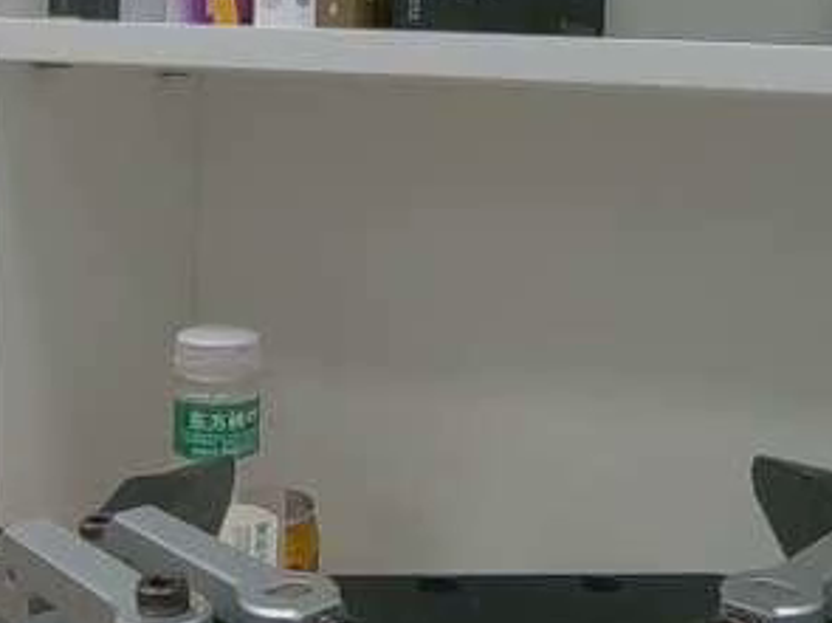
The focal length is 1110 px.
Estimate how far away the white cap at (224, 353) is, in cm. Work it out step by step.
True span ≈ 4.0 cm
Endpoints: (173, 353), (260, 353)
Apparent span = 260 - 173 = 87 px
Depth = focal length * true span / apparent span = 1110 * 4.0 / 87 = 51.0 cm
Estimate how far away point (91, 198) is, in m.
0.589
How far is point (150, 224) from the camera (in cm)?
66.1
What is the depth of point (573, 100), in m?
0.523
